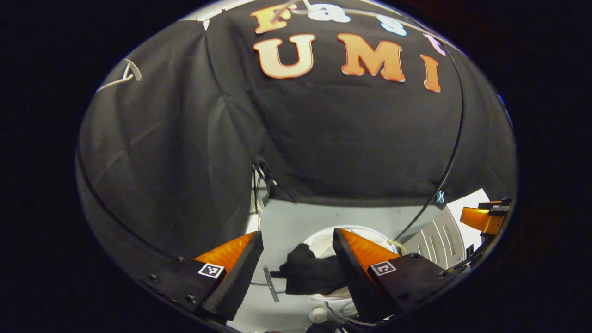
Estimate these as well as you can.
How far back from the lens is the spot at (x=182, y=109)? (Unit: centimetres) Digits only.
47.2
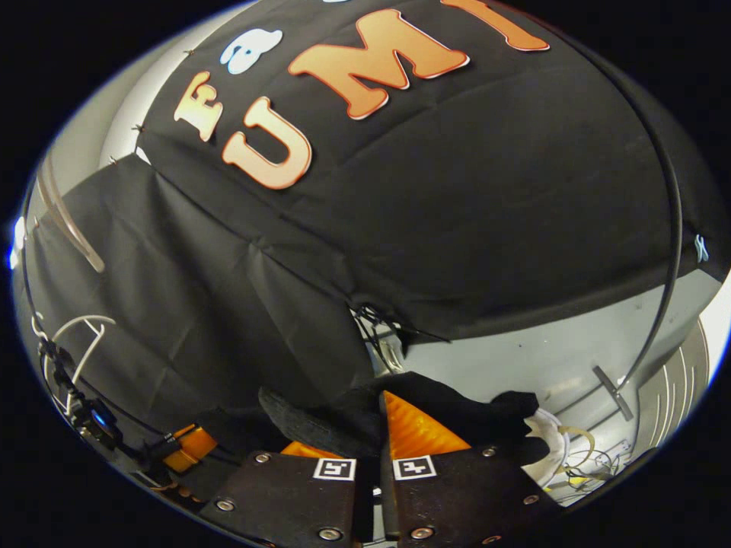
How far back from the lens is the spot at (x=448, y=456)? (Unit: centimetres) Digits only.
6.4
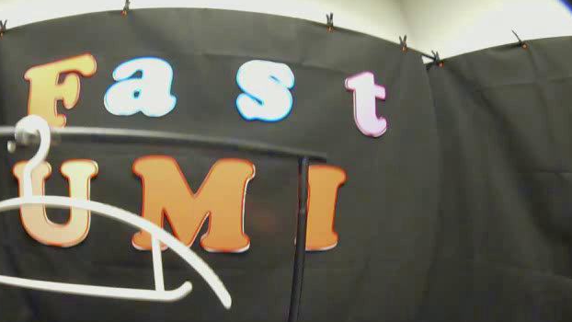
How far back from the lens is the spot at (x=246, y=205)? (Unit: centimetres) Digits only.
89.4
